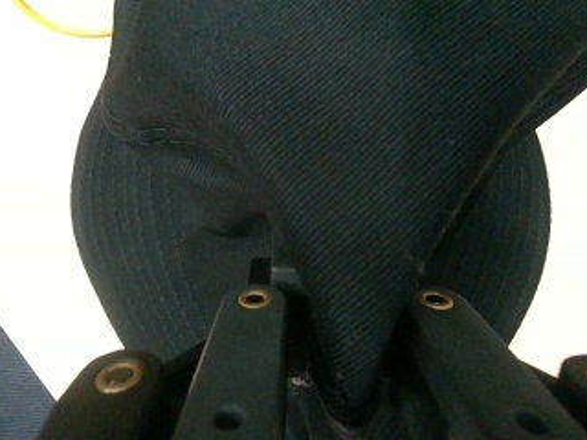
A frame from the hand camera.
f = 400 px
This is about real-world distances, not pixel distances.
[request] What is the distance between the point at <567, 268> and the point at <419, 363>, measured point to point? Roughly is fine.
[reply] approx. 25 cm
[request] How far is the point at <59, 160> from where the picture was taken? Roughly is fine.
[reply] approx. 28 cm
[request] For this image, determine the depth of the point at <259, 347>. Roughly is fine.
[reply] approx. 6 cm
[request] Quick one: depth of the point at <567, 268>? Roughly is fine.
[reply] approx. 26 cm
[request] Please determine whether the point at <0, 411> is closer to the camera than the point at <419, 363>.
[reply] no
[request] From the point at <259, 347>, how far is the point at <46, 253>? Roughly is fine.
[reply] approx. 27 cm
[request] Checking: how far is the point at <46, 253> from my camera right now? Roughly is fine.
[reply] approx. 27 cm
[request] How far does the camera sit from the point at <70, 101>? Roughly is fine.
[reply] approx. 29 cm
